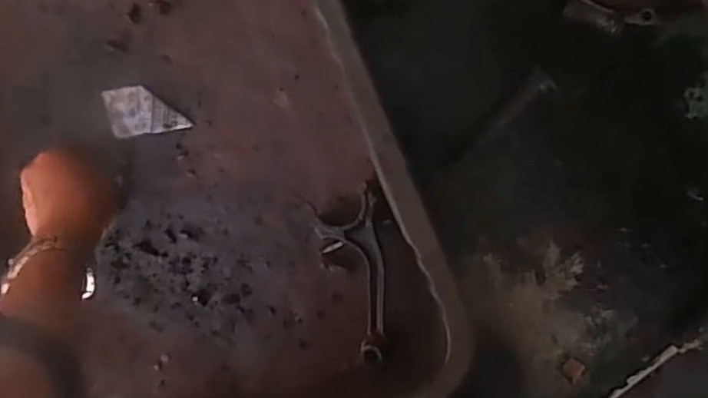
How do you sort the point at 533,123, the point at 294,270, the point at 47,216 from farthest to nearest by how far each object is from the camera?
the point at 294,270 > the point at 533,123 > the point at 47,216

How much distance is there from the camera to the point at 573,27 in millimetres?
528

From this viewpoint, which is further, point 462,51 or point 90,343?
point 90,343

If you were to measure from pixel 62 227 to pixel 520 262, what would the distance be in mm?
399

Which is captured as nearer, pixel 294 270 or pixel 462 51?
pixel 462 51

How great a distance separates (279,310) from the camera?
2.015 ft

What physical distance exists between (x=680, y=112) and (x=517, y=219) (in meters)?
0.176

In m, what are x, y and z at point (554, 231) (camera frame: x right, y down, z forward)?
(0.188, 0.031, 0.571)

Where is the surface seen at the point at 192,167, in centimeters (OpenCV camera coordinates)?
(-15.6, -3.0, 58.4)

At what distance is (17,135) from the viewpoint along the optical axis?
22.98 inches

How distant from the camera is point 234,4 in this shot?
555mm

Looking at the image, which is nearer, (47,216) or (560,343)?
(47,216)

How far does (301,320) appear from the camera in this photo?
61.2cm

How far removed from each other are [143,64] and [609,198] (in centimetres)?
45.4

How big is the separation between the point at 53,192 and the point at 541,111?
16.30 inches

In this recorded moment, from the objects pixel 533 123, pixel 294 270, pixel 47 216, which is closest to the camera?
pixel 47 216

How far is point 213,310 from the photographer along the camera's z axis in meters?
0.613

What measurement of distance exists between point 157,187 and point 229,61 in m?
0.140

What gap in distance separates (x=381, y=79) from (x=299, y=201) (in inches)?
5.51

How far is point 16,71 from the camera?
0.579m

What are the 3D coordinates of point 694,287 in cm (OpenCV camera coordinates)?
(32.0, 8.3, 57.0)

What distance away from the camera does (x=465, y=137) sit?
561 millimetres

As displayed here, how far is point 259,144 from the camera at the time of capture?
57.9 centimetres
